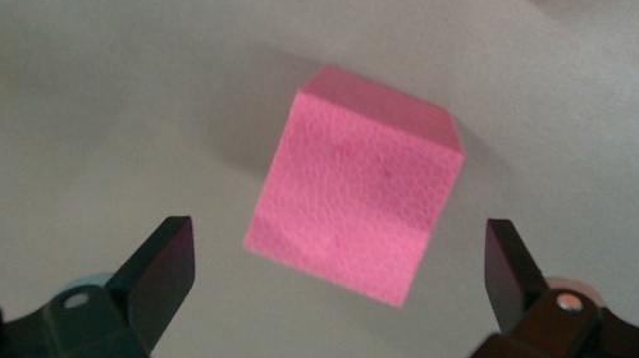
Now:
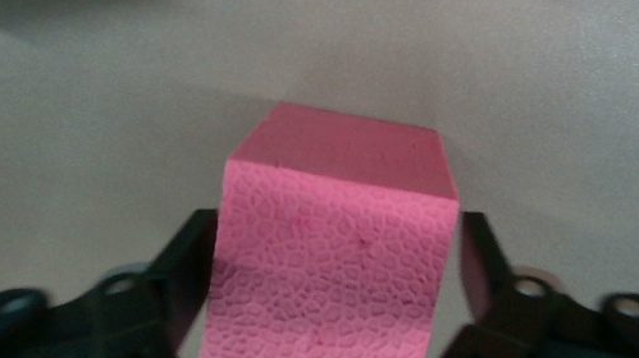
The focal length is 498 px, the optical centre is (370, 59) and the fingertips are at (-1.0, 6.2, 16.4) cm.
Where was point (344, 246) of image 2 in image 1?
[372, 174]
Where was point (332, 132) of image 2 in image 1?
[370, 93]
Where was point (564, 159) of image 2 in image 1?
[547, 153]
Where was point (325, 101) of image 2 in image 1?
[364, 71]
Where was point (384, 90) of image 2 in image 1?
[413, 70]
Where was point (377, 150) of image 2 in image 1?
[404, 111]
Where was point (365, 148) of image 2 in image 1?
[395, 108]
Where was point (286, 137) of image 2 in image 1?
[337, 87]
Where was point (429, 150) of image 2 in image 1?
[443, 121]
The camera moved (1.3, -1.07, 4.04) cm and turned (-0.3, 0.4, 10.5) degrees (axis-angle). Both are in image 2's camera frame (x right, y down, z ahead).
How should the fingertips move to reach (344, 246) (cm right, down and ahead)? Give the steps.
In image 1: (372, 174)
Lens distortion: small
Without the rotation = (372, 174) rotated by (0.3, -0.4, -10.5) degrees = (389, 169)
Parallax in y = 169 − 246 = -77 px
Pixels from centre = 169 − 59 = 110 px
Depth = (focal length × move down − pixels from centre × move ahead) ÷ parallax = (498 × (-1.07) − 110 × 4.04) ÷ (-77) = (-532.86 − 444.4) ÷ (-77) = -977.26 ÷ (-77) = 12.7 cm
Right of the camera = (x − centre x) × depth ÷ focal length = (344 − 370) × 12.7 ÷ 498 = -0.7 cm
Down from the camera = (y − centre y) × depth ÷ focal length = (246 − 59) × 12.7 ÷ 498 = 4.8 cm
Offset = (right, down, depth) − fingertips = (-0.7, 4.8, 12.7) − (-1.0, 6.2, 16.4) = (0.3, -1.4, -3.7) cm
Between the fingers? maybe
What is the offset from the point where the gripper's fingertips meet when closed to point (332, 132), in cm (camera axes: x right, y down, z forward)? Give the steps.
In image 1: (370, 93)
Lens distortion: small
Without the rotation = (370, 93) rotated by (0.3, -0.4, -10.5) degrees = (372, 90)
Parallax in y = 90 − 132 = -42 px
Pixels from centre = 90 − 59 = 31 px
Depth = (focal length × move down − pixels from centre × move ahead) ÷ parallax = (498 × (-1.07) − 31 × 4.04) ÷ (-42) = (-532.86 − 125.24) ÷ (-42) = -658.1 ÷ (-42) = 15.7 cm
Right of the camera = (x − centre x) × depth ÷ focal length = (332 − 370) × 15.7 ÷ 498 = -1.2 cm
Down from the camera = (y − centre y) × depth ÷ focal length = (132 − 59) × 15.7 ÷ 498 = 2.3 cm
Offset = (right, down, depth) − fingertips = (-1.2, 2.3, 15.7) − (-1.0, 6.2, 16.4) = (-0.2, -3.9, -0.7) cm
Between the fingers? no
